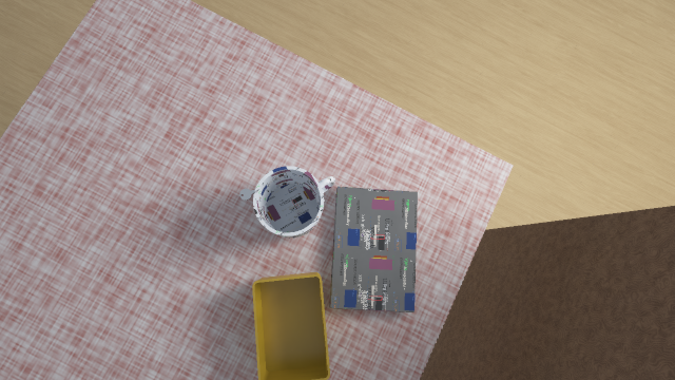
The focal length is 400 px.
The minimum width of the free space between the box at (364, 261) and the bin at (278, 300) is 1 centimeter.
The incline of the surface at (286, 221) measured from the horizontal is 0 degrees.
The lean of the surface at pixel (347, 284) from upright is 90 degrees.
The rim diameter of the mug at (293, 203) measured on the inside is 9 centimeters.
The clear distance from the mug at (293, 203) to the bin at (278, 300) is 6 centimeters.
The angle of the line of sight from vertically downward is 10 degrees.
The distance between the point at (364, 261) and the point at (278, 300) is 15 centimeters.
